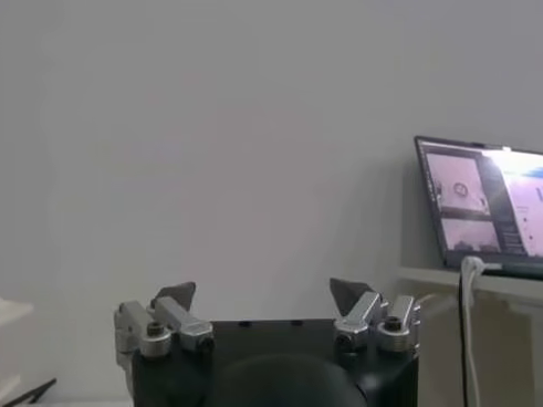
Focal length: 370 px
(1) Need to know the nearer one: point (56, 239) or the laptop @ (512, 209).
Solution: Point (56, 239) is nearer the lens.
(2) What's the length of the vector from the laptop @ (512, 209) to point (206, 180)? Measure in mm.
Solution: Best guess: 594 mm.
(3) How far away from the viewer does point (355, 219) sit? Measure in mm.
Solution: Depth: 724 mm.
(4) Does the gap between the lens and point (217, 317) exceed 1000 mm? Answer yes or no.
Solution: no
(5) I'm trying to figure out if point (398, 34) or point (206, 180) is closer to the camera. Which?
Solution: Going with point (206, 180).
